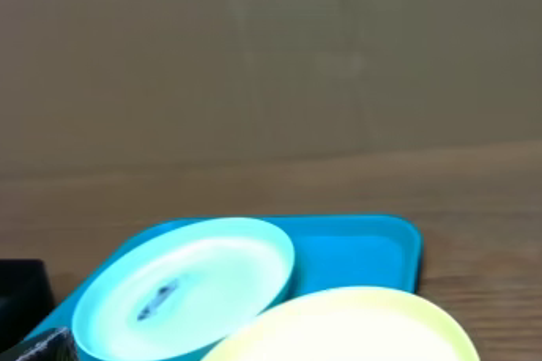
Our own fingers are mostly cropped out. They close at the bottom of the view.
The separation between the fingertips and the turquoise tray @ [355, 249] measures fourteen inches.
